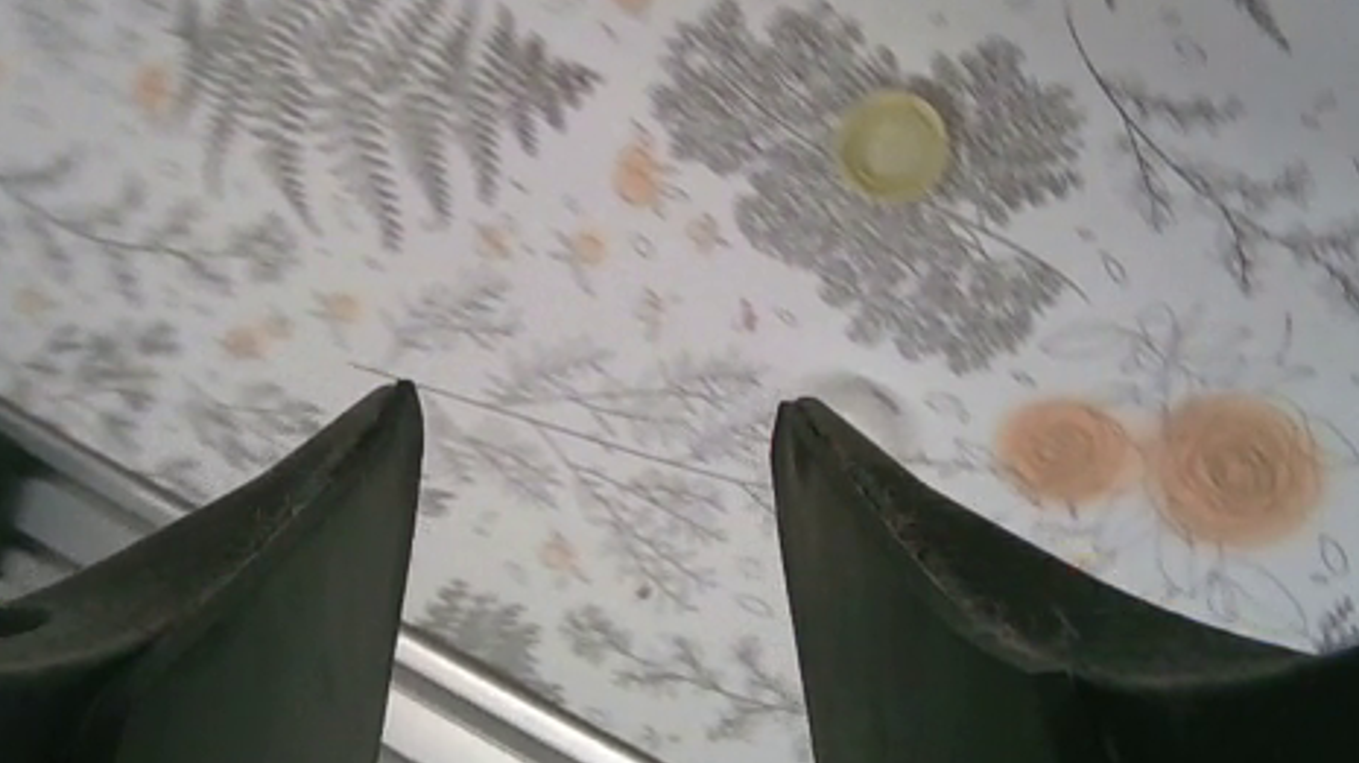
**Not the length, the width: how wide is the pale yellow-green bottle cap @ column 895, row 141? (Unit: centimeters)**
about 3.0 centimeters

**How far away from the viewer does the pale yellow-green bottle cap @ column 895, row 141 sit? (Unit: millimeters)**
about 318 millimeters

